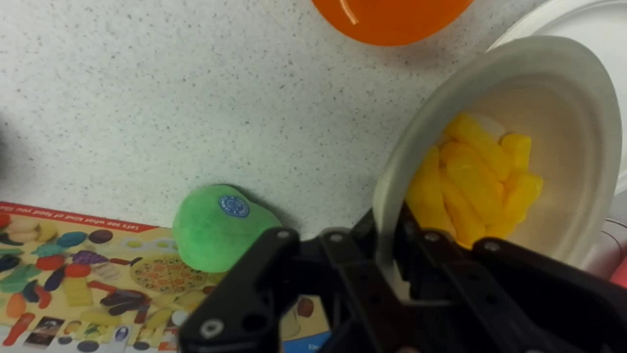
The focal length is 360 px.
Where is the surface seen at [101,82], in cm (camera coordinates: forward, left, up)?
(23.7, 14.0, 6.2)

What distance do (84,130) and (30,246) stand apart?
0.10 metres

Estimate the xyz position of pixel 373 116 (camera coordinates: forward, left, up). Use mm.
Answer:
(260, -42, 44)

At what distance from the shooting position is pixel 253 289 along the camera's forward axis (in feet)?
0.32

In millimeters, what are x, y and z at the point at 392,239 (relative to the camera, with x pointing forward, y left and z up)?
(127, -27, -22)

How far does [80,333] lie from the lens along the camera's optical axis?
8.72 inches

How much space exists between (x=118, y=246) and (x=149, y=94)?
0.12 meters

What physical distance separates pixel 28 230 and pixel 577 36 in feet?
1.34

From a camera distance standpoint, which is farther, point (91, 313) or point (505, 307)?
point (91, 313)

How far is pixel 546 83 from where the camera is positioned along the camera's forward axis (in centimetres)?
14.8

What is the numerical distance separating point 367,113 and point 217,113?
4.19 inches

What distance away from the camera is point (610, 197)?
186 mm

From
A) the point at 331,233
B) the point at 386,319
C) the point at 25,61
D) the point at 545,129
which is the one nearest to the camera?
the point at 386,319

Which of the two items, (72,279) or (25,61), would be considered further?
(72,279)

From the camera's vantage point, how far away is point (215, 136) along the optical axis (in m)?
0.26

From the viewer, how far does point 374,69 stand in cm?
24.0

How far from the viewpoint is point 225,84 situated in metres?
0.24

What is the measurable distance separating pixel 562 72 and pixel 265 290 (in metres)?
0.14

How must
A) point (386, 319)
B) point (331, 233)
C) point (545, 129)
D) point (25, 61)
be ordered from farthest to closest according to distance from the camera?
point (25, 61), point (545, 129), point (331, 233), point (386, 319)

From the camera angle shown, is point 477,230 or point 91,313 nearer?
point 477,230

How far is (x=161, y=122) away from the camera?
0.26 meters

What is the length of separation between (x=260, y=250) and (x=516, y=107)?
0.13 m

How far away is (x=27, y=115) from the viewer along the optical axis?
0.811ft
